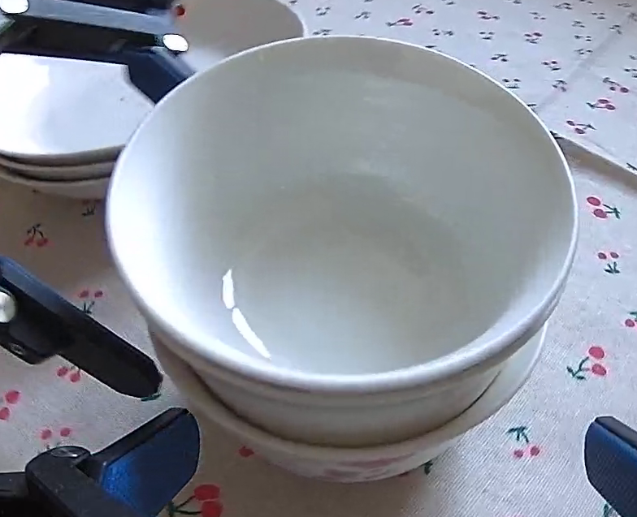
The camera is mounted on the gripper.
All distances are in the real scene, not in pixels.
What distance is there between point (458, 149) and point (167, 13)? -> Approx. 4.7 in.
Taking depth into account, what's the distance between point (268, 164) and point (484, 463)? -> Approx. 4.5 in.
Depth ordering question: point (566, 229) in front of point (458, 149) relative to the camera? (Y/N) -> Y.
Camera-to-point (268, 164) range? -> Approx. 6.9 in.
